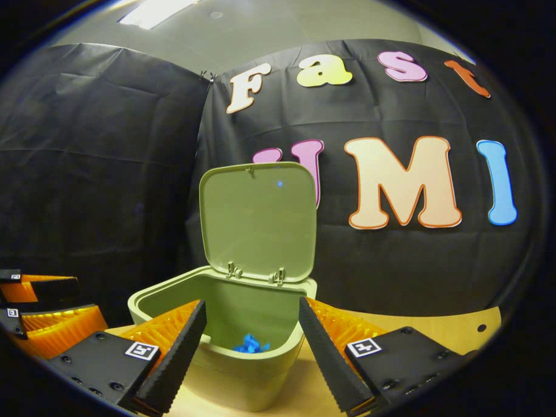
From the viewpoint of this photo, the raised lid at (x=259, y=223) is 30 cm away.
Of the point at (x=330, y=192) and the point at (x=218, y=163), the more remote from the camera is the point at (x=218, y=163).
The 3D distance between the raised lid at (x=259, y=223) and the point at (x=121, y=218) comes to 69 cm.
From where the picture was taken, the point at (x=121, y=218) is about 61 cm away.
From where the picture was taken, the point at (x=373, y=102) is about 53 cm away.
The camera sees the point at (x=347, y=333) at a depth of 9 cm.
Looking through the camera, the point at (x=391, y=97) is about 50 cm away.
